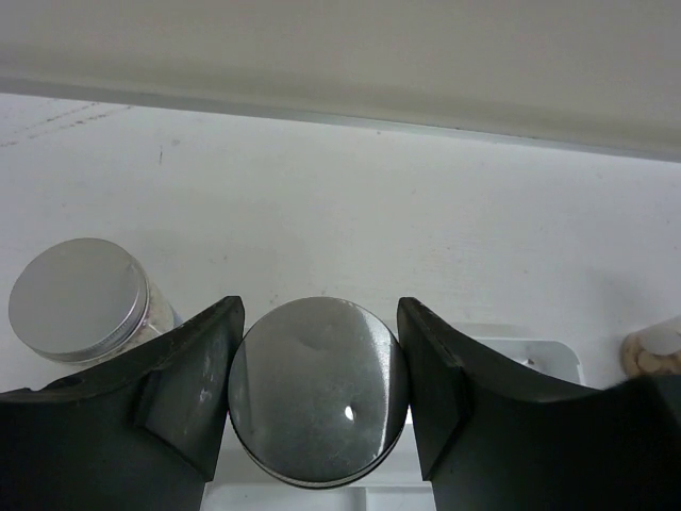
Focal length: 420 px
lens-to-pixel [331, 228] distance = 39.2 cm
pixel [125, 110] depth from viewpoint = 43.4 cm
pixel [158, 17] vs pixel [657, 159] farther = pixel [657, 159]
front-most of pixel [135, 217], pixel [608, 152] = pixel [135, 217]
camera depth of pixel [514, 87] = 43.0 cm
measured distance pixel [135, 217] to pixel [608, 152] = 51.6 cm
